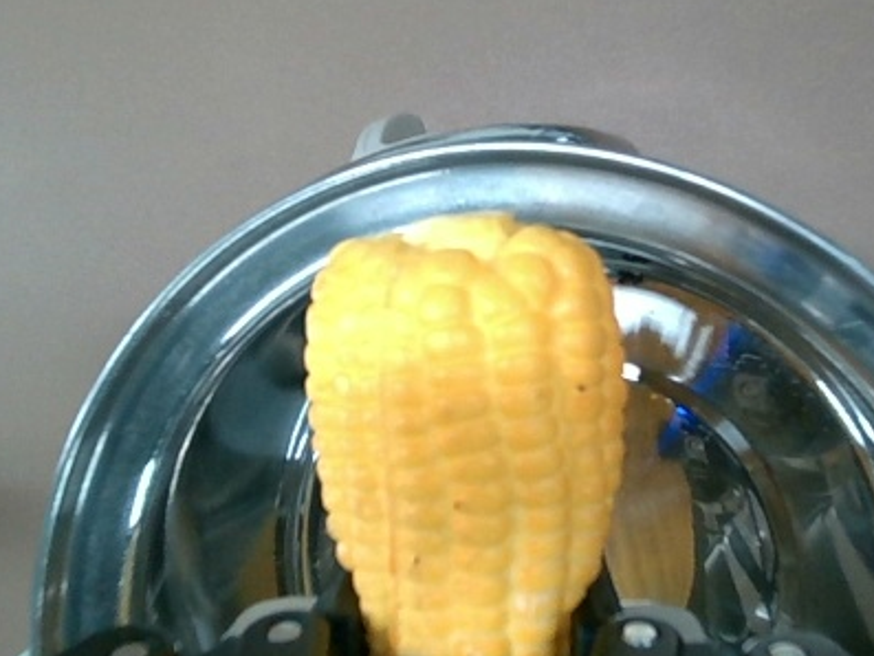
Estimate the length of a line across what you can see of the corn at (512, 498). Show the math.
Actual span ≈ 4.2 cm
Edge pixels: (322, 498), (615, 498)
Apparent span = 615 - 322 = 293 px
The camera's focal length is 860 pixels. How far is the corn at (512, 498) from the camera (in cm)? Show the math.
Distance from the camera = focal length * actual span / apparent span = 860 * 4.2 / 293 = 12.3 cm
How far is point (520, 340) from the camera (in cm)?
11.5
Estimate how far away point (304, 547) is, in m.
0.177
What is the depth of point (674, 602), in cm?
22.9
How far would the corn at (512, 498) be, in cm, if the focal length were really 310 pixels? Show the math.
Distance from the camera = focal length * actual span / apparent span = 310 * 4.2 / 293 = 4.4 cm
